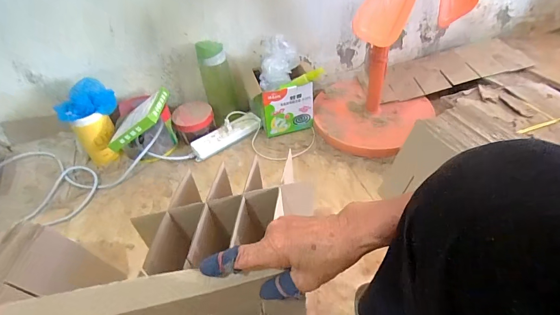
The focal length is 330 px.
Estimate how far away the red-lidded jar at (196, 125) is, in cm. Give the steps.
Opposite edges: (176, 130), (212, 108)
Actual size ≈ 11.4 cm
Apparent size = √((212 - 176)² + (130 - 108)²) = 42 px
Depth = focal length · actual size / apparent size = 330 · 11.4 / 42 = 89.6 cm
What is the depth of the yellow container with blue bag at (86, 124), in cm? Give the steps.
Opposite edges: (69, 92), (120, 155)
Actual size ≈ 20.1 cm
Apparent size = √((120 - 69)² + (155 - 92)²) = 81 px
Depth = focal length · actual size / apparent size = 330 · 20.1 / 81 = 81.9 cm
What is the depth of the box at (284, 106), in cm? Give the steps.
Opposite edges: (312, 82), (268, 137)
Actual size ≈ 17.9 cm
Apparent size = √((312 - 268)² + (137 - 82)²) = 70 px
Depth = focal length · actual size / apparent size = 330 · 17.9 / 70 = 84.4 cm
